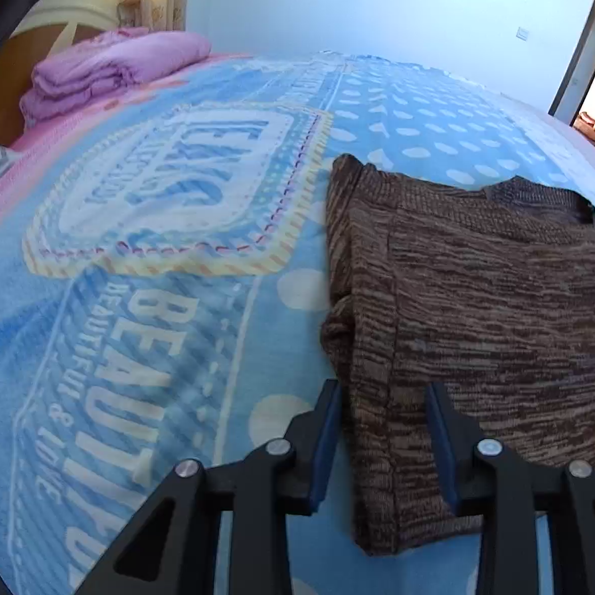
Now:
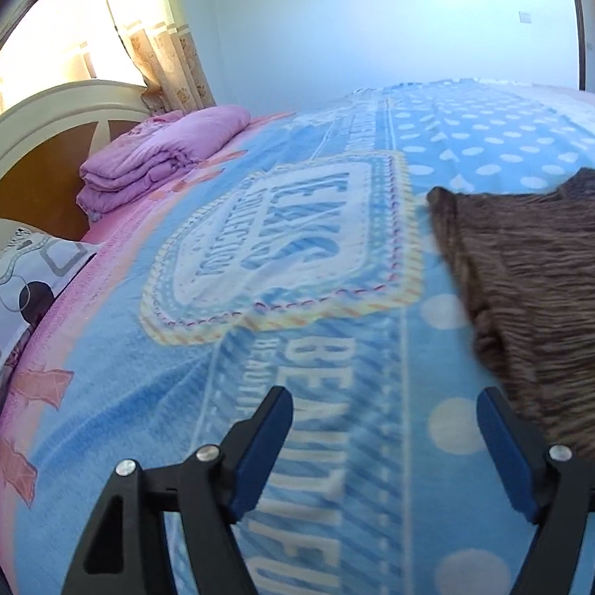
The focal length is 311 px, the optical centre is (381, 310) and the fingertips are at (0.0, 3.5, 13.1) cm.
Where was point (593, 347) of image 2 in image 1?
[472, 359]
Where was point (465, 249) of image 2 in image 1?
[349, 221]
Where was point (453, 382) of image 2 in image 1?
[290, 375]
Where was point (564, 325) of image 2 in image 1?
[442, 325]
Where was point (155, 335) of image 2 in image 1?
[30, 261]
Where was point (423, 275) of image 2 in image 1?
[295, 243]
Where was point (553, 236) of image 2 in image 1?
[459, 231]
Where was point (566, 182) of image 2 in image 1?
[495, 185]
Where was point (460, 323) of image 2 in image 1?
[317, 306]
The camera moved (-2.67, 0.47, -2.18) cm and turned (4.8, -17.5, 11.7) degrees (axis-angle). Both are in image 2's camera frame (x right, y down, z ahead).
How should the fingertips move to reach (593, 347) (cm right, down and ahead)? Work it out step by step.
Same point in image 1: (472, 359)
Lens distortion: too large to triangulate
Depth by eye: about 13.6 cm
Right of the camera: about 11.2 cm
Down from the camera: about 1.9 cm
Offset = (right, down, depth) - fingertips = (11.2, 1.9, 13.6) - (0.0, 3.5, 13.1) = (11.2, -1.6, 0.5) cm
Is that point where the fingertips would close? no
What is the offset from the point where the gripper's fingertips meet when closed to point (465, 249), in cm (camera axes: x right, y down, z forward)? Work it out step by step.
Same point in image 1: (349, 221)
Lens distortion: too large to triangulate
Depth by eye: about 19.5 cm
Right of the camera: about 5.5 cm
Down from the camera: about -4.0 cm
Offset = (right, down, depth) - fingertips = (5.5, -4.0, 19.5) - (0.0, 3.5, 13.1) = (5.5, -7.5, 6.4) cm
Is that point where the fingertips would close? no
